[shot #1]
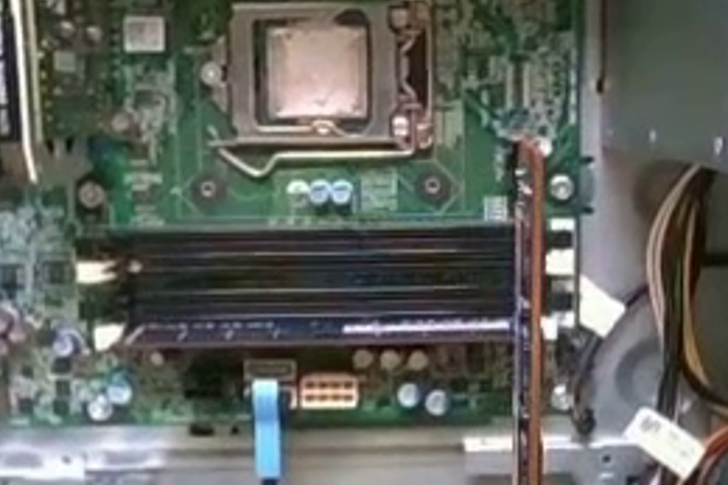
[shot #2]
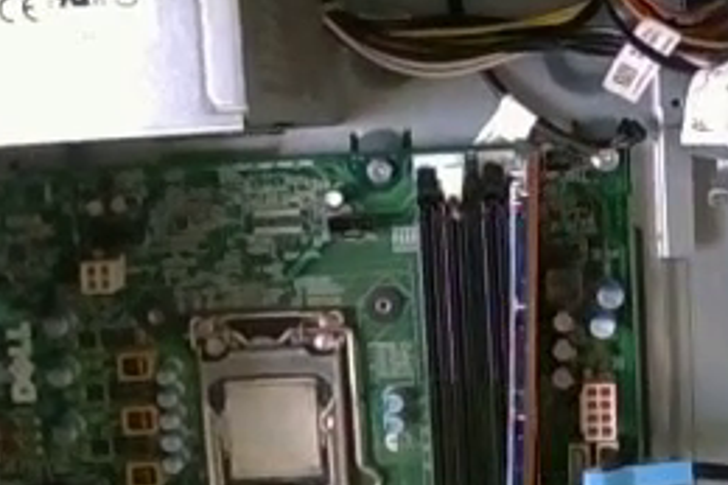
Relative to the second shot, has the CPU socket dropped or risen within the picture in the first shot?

risen

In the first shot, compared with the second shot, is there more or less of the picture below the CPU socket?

more

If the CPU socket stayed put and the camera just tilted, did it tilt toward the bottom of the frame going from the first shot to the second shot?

no

